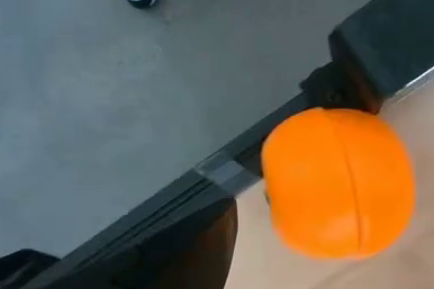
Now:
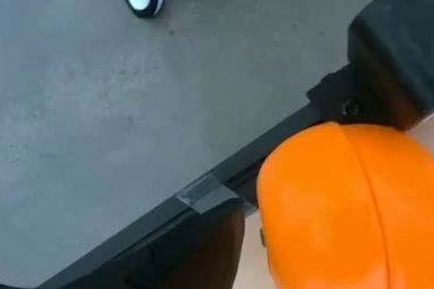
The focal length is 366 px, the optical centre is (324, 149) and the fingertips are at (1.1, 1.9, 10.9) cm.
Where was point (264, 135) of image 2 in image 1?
[265, 118]
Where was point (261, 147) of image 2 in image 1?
[263, 128]
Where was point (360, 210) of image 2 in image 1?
[338, 177]
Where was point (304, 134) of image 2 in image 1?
[296, 118]
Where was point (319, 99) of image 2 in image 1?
[309, 89]
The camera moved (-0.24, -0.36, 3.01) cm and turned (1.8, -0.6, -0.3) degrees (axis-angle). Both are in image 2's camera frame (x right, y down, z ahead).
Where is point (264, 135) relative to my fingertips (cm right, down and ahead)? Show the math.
In image 1: (265, 118)
Lens distortion: small
With the camera's turn undone = (265, 118) rotated by (-1.8, 0.6, 0.3) degrees = (269, 129)
Disparity in y = 129 − 135 = -6 px, too small to triangulate
Depth by eye ≈ 12.6 cm
Right of the camera = (x − centre x) × depth / focal length = (264 − 324) × 12.6 / 366 = -2.1 cm
Down from the camera = (y − centre y) × depth / focal length = (135 − 149) × 12.6 / 366 = -0.5 cm
From the fingertips = (right, down, depth) − fingertips = (-2.1, -0.5, 12.6) − (1.1, 1.9, 10.9) = (-3.2, -2.4, 1.7) cm
Between the fingers? no
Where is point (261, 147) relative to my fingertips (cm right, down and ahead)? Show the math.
In image 1: (263, 128)
Lens distortion: small
With the camera's turn undone = (263, 128) rotated by (-1.8, 0.6, 0.3) degrees = (267, 139)
Disparity in y = 139 − 147 = -8 px, too small to triangulate
Depth by eye ≈ 12.6 cm
Right of the camera = (x − centre x) × depth / focal length = (261 − 324) × 12.6 / 366 = -2.2 cm
Down from the camera = (y − centre y) × depth / focal length = (147 − 149) × 12.6 / 366 = -0.1 cm
From the fingertips = (right, down, depth) − fingertips = (-2.2, -0.1, 12.6) − (1.1, 1.9, 10.9) = (-3.3, -2.0, 1.7) cm
Between the fingers? no
